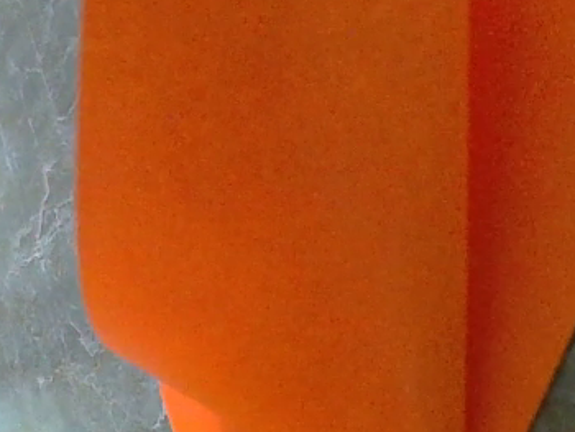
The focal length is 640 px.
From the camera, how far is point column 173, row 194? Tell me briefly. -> The distance from the camera to point column 173, row 194 is 3.3 in.
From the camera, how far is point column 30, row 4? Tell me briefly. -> The distance from the camera to point column 30, row 4 is 5.2 in.
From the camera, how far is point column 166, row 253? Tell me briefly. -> The distance from the camera to point column 166, row 253 is 3.4 in.
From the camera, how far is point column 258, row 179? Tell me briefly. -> The distance from the camera to point column 258, row 179 is 2.9 in.
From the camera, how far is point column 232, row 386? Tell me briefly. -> The distance from the camera to point column 232, row 386 is 3.2 in.
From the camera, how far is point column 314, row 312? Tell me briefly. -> The distance from the camera to point column 314, row 312 is 2.8 in.
